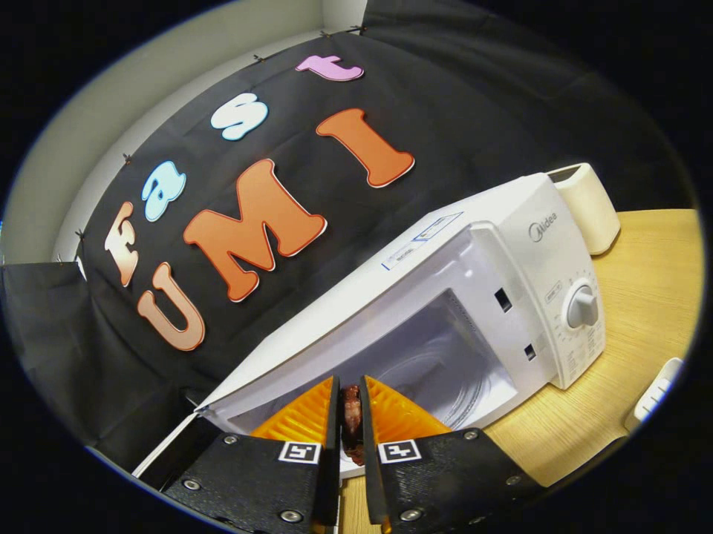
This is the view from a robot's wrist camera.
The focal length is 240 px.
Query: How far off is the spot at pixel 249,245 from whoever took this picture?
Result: About 23.9 inches
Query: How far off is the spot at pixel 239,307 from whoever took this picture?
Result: About 24.8 inches
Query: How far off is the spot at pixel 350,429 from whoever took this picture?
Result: About 3.4 inches
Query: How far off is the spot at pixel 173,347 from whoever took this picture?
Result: About 23.9 inches
